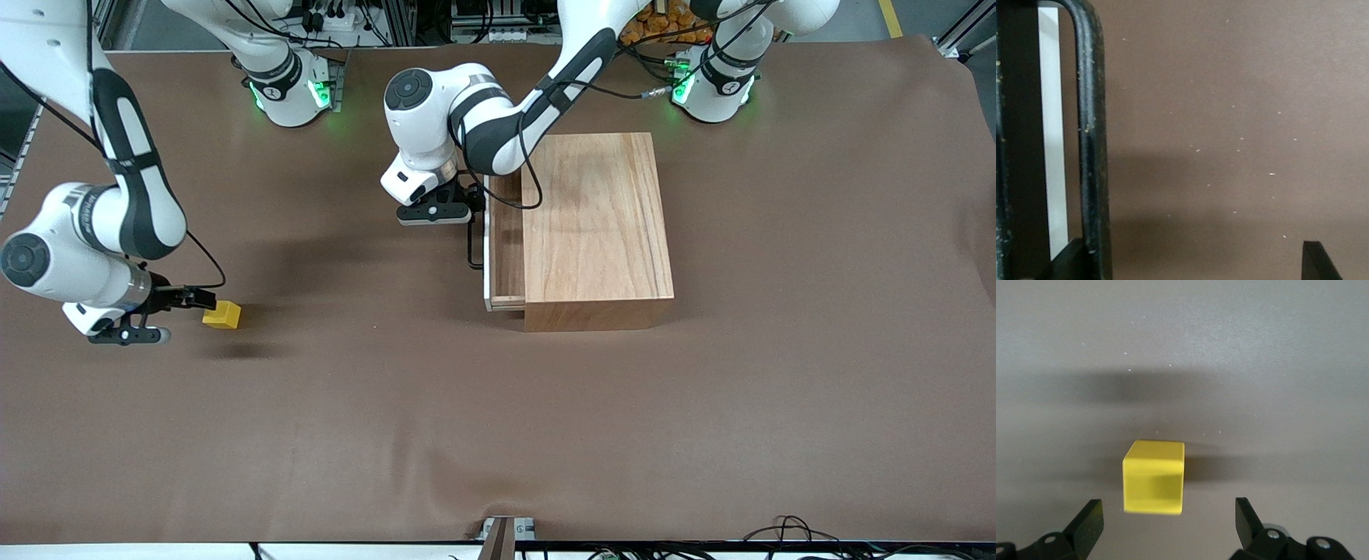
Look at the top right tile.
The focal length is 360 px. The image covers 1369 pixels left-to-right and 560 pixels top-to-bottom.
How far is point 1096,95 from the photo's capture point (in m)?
0.137

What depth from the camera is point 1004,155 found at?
5.98 inches

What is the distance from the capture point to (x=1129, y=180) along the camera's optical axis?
0.303 meters

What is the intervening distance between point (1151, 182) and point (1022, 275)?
0.487 ft

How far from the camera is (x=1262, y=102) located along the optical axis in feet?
0.906

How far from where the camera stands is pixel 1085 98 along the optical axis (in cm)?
13.6

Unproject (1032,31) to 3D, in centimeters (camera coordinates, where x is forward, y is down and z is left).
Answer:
(17.2, -5.1, 7.0)

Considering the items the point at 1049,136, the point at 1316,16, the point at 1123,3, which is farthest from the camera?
the point at 1123,3

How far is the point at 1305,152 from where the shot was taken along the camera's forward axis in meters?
0.274

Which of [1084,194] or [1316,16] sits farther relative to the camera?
[1316,16]

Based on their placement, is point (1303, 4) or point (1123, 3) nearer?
point (1303, 4)

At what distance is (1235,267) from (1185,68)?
16.9cm

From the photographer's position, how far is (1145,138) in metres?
0.296

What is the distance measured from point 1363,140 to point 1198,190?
0.138 m

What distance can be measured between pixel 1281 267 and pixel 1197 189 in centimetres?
9.5

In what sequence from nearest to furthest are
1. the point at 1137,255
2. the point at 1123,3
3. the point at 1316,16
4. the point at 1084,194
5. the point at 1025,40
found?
the point at 1084,194 < the point at 1025,40 < the point at 1316,16 < the point at 1123,3 < the point at 1137,255

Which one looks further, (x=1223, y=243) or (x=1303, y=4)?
(x=1223, y=243)

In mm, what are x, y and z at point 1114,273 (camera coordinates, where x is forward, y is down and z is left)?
(314, 113, 57)

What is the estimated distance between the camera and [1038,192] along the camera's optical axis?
17.5 centimetres

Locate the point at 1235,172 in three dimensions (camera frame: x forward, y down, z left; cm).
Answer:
(28.6, 2.6, -4.3)

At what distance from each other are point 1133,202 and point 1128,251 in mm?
43

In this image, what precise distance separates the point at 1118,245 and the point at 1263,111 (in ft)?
0.543

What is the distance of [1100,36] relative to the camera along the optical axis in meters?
0.142
